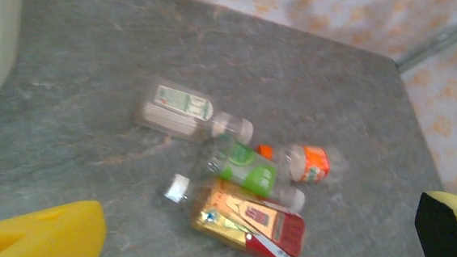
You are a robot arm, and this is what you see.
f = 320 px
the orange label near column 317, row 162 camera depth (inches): 19.4
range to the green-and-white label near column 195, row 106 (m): 0.421
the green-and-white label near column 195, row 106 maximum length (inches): 3.0
